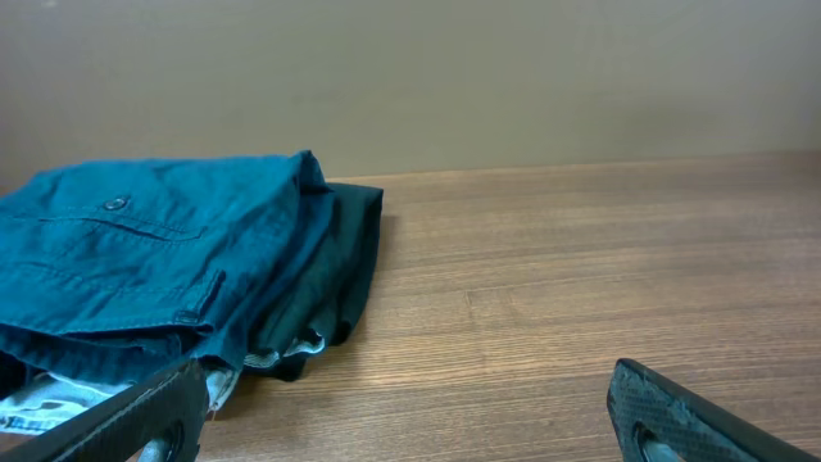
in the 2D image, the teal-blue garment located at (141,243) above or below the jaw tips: above
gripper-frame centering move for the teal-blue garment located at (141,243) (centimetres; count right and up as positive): -19, -6
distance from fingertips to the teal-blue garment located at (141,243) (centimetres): 27
